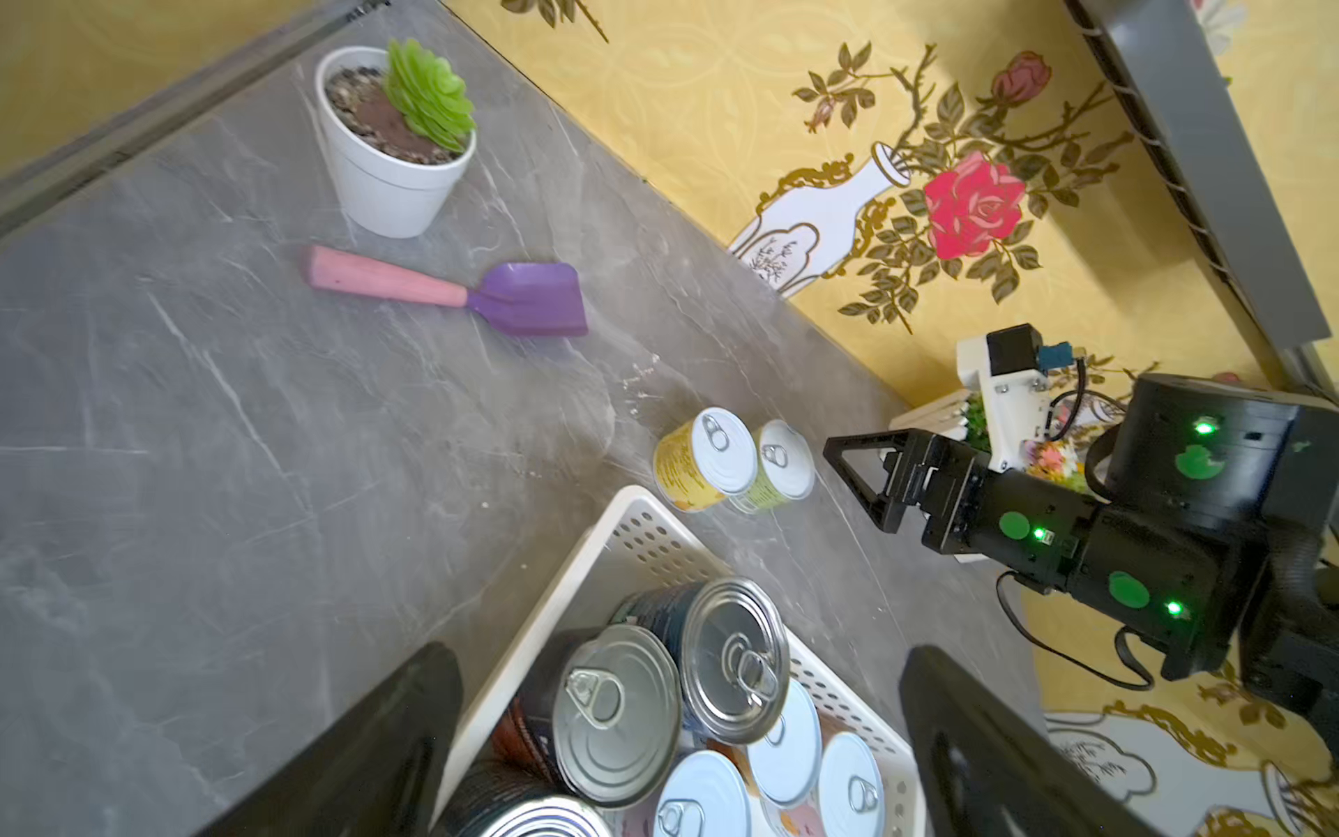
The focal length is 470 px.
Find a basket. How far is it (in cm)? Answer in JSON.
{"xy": [639, 550], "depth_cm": 36.3}
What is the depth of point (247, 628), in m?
0.25
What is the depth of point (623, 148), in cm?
58.8
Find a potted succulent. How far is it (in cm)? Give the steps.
Position in the image: (397, 126)
Edges: (324, 151), (475, 126)
Size in pixels = √((475 − 324)² + (151 − 126)²) = 153 px
Actual size ≈ 9.6 cm
Distance = focal length × actual size / size in pixels = 470 × 9.6 / 153 = 29.5 cm
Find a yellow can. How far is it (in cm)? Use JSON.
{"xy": [704, 463], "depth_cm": 39.0}
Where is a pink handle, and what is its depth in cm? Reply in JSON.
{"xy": [337, 271], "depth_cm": 30.6}
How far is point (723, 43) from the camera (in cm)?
48.6
